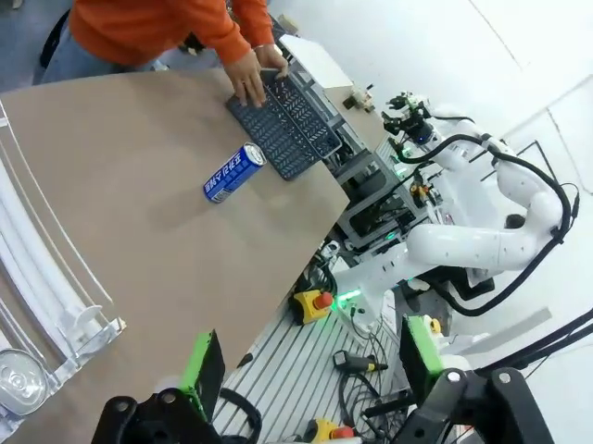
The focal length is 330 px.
From one end to the other, the can at <247, 159> is roughly 13.9 cm.
A grasp on the can at <247, 159> requires a jaw opening of about 5.0 cm.
